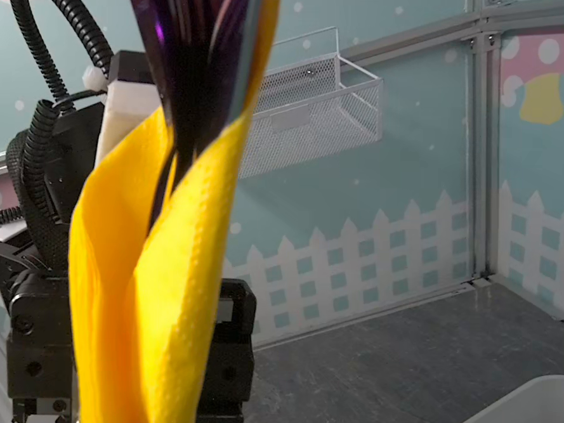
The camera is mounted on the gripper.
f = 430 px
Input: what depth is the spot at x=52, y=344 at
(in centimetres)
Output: 15.0 centimetres
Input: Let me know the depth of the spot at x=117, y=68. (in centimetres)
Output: 12.9 centimetres
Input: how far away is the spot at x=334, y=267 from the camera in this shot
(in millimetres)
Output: 875 millimetres
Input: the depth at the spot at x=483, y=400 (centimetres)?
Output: 64.5 centimetres
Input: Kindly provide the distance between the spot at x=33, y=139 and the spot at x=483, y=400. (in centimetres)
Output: 64.7 centimetres
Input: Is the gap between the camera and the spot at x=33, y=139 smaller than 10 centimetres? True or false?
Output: false
